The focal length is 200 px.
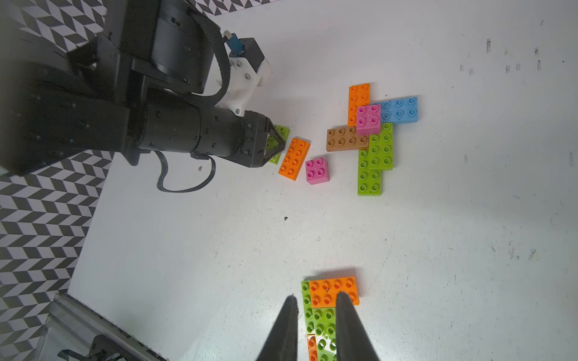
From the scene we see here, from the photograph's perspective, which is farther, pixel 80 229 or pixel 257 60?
pixel 80 229

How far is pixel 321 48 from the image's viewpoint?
1.194ft

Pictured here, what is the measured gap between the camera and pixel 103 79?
0.154 m

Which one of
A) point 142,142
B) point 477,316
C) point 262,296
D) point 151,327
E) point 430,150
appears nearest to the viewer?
point 142,142

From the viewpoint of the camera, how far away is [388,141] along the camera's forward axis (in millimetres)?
277

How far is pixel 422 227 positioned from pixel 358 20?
1.097 feet

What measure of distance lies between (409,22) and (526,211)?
29.4 cm

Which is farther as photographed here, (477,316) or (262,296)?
(262,296)

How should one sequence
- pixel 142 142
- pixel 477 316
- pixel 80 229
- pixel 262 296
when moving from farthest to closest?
1. pixel 80 229
2. pixel 262 296
3. pixel 477 316
4. pixel 142 142

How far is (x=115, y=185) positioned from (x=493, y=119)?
0.717 meters

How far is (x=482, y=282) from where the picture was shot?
0.733 ft

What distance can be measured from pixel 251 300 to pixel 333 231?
0.157 metres

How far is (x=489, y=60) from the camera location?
270 millimetres

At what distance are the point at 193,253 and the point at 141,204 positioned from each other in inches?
7.20

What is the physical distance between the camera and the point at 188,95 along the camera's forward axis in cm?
19.9

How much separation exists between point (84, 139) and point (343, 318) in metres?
0.193

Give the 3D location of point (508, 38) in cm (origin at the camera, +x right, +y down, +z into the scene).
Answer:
(28.9, -18.1, 26.8)

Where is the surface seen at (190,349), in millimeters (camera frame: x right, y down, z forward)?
(-160, 244, 319)

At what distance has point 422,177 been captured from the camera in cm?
26.5

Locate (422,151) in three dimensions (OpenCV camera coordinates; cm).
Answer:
(17.6, -4.0, 27.2)

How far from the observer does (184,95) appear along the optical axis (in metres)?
0.197

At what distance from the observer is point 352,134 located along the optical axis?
0.293 meters

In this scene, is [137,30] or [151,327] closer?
[137,30]
